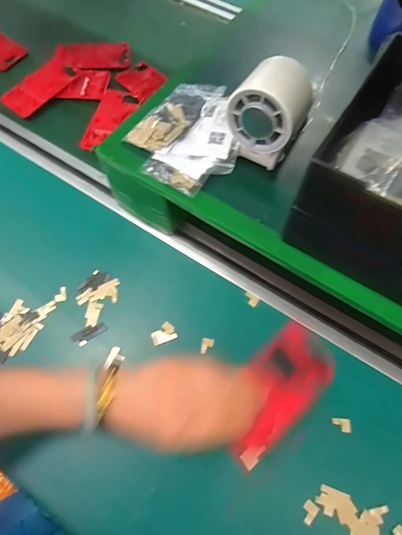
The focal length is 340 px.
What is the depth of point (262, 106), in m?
0.288
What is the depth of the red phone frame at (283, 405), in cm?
31.2
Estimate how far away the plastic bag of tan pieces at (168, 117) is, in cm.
38.0
